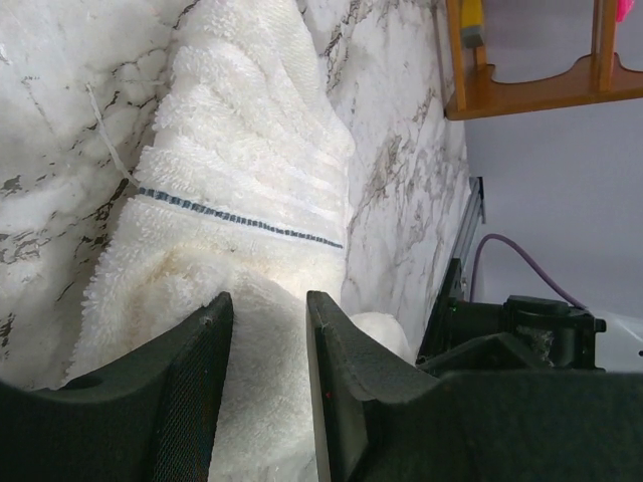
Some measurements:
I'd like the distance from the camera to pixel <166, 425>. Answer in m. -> About 0.071 m from the camera.
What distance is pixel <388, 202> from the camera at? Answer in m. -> 0.358 m.
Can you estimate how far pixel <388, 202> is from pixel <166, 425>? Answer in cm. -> About 30.4 cm, straight-line.
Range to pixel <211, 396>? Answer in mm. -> Close to 114 mm.
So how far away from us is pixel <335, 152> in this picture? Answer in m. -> It's roughly 0.208 m from the lens.
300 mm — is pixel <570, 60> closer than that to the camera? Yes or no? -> No
